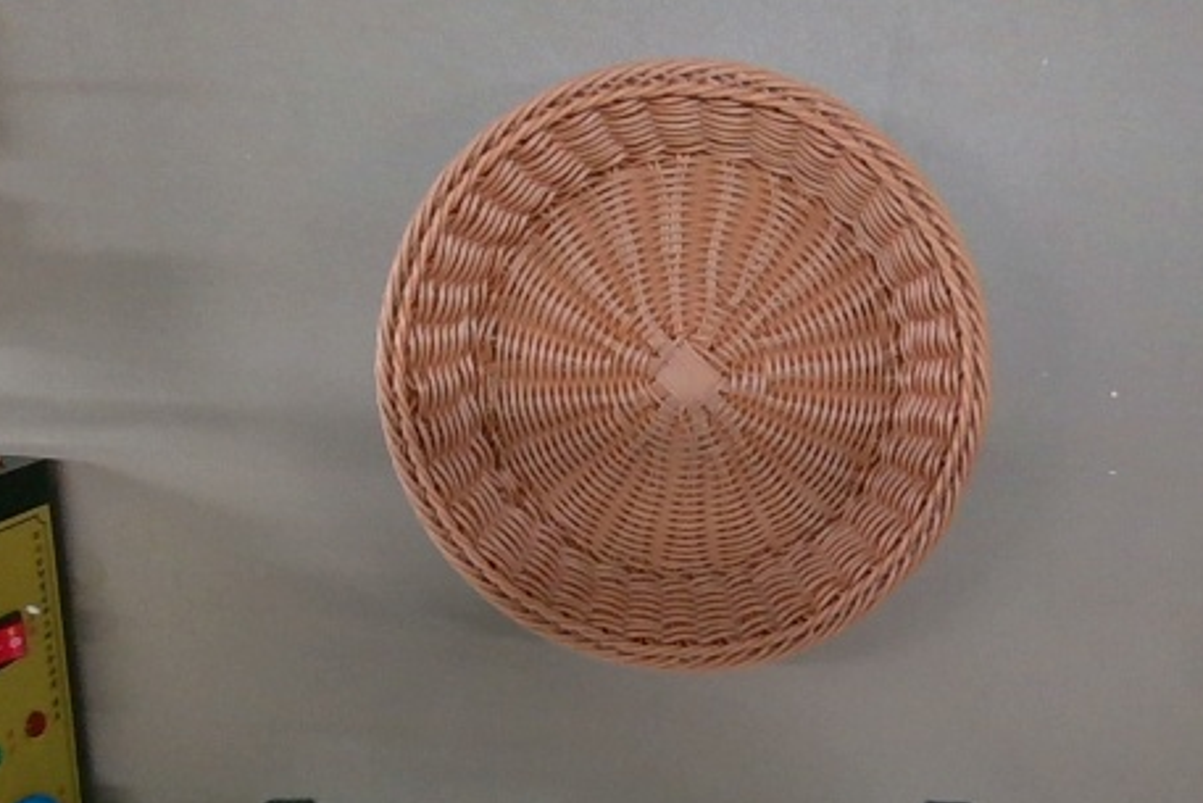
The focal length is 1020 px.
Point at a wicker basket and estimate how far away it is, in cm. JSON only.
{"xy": [683, 359], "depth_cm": 52.9}
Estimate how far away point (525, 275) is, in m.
0.522
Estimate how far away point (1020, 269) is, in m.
0.527
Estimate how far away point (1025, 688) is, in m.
0.584
